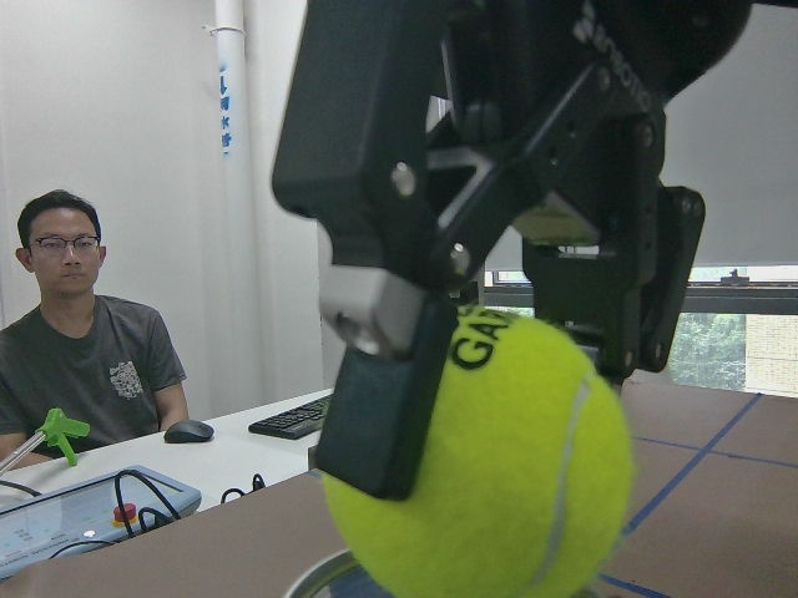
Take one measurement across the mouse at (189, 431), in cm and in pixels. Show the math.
Physical size ≈ 10.0 cm
Edges: (166, 431), (213, 431)
Size in pixels = 213 − 166 = 47 px
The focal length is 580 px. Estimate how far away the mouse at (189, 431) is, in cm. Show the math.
Distance = focal length × physical size ÷ size in pixels = 580 × 10.0 ÷ 47 = 123.4 cm
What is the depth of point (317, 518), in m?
0.65
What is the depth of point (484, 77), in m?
0.13
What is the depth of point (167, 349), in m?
1.60
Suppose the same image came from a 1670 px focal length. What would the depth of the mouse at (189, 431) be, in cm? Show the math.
Distance = focal length × physical size ÷ size in pixels = 1670 × 10.0 ÷ 47 = 355.3 cm
